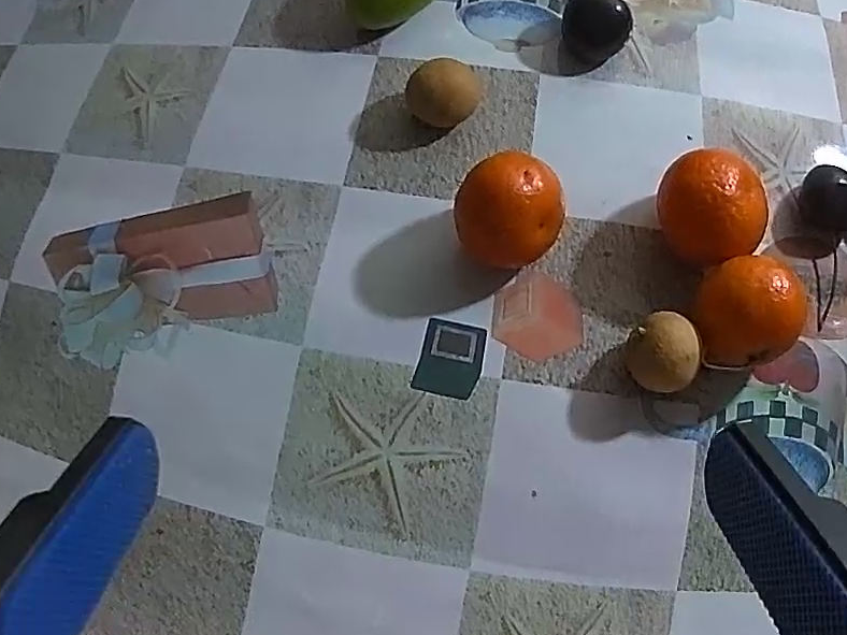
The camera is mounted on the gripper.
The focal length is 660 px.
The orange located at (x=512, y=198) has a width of 1.4 inches.
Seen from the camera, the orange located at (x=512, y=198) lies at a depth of 7.9 inches.
